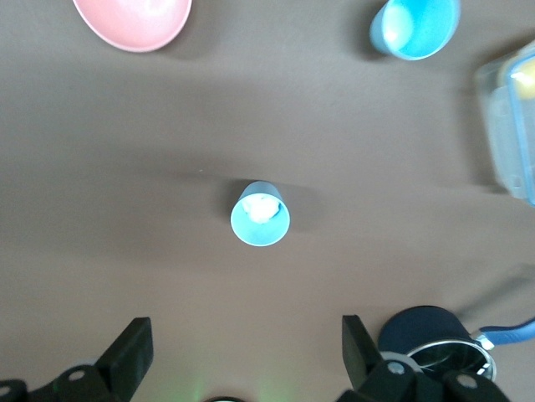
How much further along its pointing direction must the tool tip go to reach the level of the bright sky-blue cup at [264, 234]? The bright sky-blue cup at [264, 234] is 0.307 m ahead.
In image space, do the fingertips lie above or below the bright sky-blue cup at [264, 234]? In the photo, the fingertips are below the bright sky-blue cup at [264, 234].
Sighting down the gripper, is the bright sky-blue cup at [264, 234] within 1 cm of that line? Nope
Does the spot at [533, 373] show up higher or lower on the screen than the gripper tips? The spot at [533, 373] is lower in the picture.
